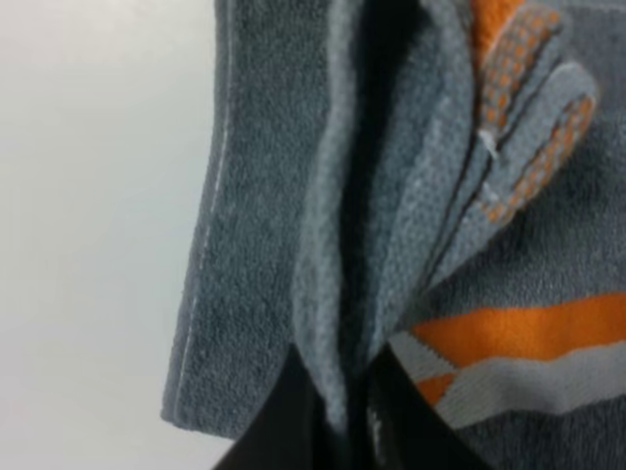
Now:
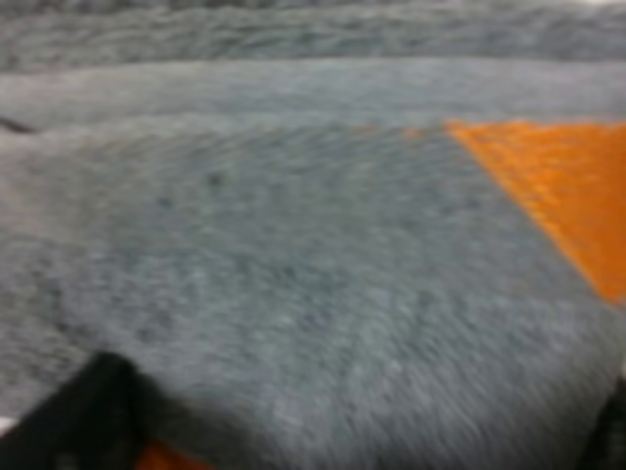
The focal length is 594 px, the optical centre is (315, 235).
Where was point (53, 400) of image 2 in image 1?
on the gripper
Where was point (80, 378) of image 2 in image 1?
on the gripper
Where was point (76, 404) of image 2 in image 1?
on the gripper
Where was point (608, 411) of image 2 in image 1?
on the gripper
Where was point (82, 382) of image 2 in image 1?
on the gripper
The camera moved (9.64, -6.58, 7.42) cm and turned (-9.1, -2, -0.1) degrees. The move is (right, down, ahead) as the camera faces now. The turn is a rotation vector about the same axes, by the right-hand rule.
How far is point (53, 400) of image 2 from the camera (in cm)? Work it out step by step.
Same point in image 1: it moves with the camera, so can't triangulate
Depth by eye ≈ 9.8 cm
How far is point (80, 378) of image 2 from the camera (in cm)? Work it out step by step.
Same point in image 1: it moves with the camera, so can't triangulate
Depth by eye ≈ 10.6 cm
